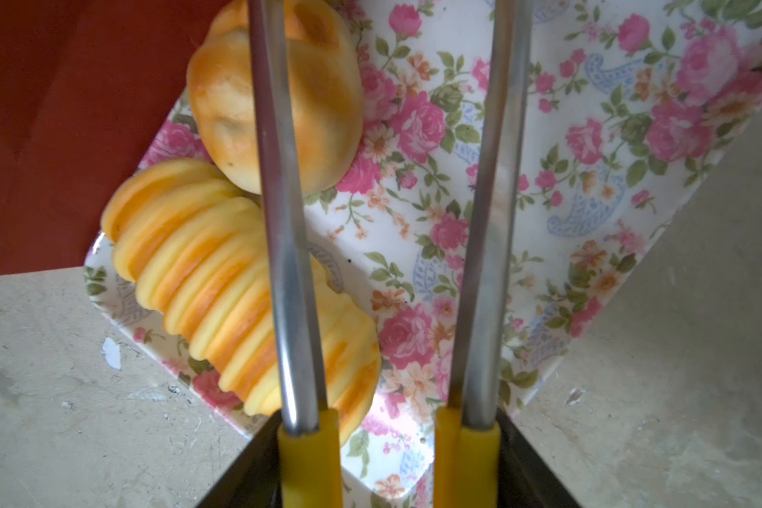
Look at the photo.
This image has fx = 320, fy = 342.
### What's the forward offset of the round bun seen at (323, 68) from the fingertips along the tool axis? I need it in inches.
The forward offset of the round bun seen at (323, 68) from the gripper's fingertips along the gripper's pointing direction is 2.7in.

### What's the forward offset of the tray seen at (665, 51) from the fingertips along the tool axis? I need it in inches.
The forward offset of the tray seen at (665, 51) from the gripper's fingertips along the gripper's pointing direction is 4.2in.

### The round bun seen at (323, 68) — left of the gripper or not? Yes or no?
Yes.

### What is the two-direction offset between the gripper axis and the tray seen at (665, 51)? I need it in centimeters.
The in-plane displacement from the gripper axis to the tray seen at (665, 51) amounts to 12.8cm to the right and 9.8cm up.

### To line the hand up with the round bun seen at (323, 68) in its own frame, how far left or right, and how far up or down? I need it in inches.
The sideways and vertical offset from the gripper's axis to the round bun seen at (323, 68) is 1.0in to the left and 3.6in up.

